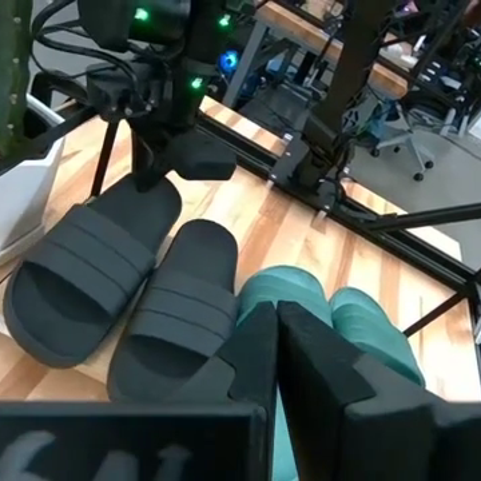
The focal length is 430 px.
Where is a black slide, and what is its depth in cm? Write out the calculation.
Pixel: (80, 274)
Opposite edges: (51, 231), (134, 294)
Size in the image = √((134 − 51)² + (294 − 231)²) = 104 px
Physical size ≈ 9.6 cm
Depth = focal length × physical size / size in the image = 430 × 9.6 / 104 = 39.7 cm
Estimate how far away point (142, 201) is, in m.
0.475
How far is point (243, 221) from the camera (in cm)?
69.3
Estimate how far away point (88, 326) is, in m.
0.371
